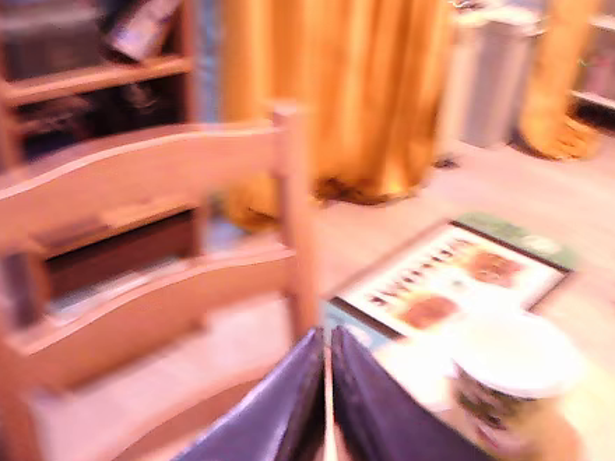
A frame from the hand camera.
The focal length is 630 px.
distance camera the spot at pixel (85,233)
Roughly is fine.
131 cm
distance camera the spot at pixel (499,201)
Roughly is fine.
225 cm
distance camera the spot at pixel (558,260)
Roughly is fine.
194 cm
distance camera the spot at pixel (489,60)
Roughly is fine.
244 cm
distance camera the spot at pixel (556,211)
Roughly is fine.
221 cm
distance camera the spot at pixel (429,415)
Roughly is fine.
9 cm
